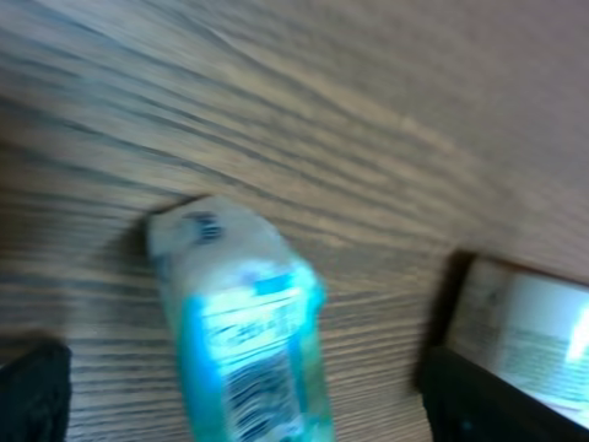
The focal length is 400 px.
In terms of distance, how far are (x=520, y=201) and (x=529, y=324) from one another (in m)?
0.091

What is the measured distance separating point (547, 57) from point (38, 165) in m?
0.242

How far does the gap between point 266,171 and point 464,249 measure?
0.132 meters

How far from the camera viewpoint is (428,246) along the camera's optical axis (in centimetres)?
19.3

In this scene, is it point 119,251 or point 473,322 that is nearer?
point 119,251

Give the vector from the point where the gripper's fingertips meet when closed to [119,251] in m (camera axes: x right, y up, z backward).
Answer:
(-0.038, 0.026, -0.010)

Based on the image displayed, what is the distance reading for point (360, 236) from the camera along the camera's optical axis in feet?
0.531

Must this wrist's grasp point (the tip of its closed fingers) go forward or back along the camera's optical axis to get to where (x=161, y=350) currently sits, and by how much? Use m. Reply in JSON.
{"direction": "forward", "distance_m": 0.024}

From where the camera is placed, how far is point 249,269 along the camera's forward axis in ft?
0.245

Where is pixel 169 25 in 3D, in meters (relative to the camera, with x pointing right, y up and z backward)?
(-0.032, 0.050, -0.099)

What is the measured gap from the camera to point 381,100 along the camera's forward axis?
0.151 metres

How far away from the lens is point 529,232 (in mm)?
254

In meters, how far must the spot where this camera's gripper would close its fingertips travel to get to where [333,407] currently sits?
0.099

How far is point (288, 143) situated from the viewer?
0.130 m

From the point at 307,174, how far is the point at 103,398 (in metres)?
0.094

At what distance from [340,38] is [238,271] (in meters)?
0.095

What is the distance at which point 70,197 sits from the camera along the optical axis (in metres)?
0.093

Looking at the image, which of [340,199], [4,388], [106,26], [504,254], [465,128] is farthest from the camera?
[504,254]

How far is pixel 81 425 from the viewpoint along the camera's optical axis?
109 millimetres

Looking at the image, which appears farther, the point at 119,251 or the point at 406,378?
the point at 406,378

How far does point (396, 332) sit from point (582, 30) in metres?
0.196

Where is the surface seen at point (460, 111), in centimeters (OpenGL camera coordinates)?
(7.3, 4.9, -18.3)

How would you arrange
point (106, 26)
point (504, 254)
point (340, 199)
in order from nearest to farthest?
point (106, 26) < point (340, 199) < point (504, 254)

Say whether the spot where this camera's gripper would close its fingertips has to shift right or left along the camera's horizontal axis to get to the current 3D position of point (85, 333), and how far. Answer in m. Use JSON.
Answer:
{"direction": "left", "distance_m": 0.048}

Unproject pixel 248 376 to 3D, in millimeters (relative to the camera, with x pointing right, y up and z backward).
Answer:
(-9, -30, -75)

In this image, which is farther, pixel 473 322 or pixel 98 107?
pixel 473 322

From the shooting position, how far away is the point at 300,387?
82mm
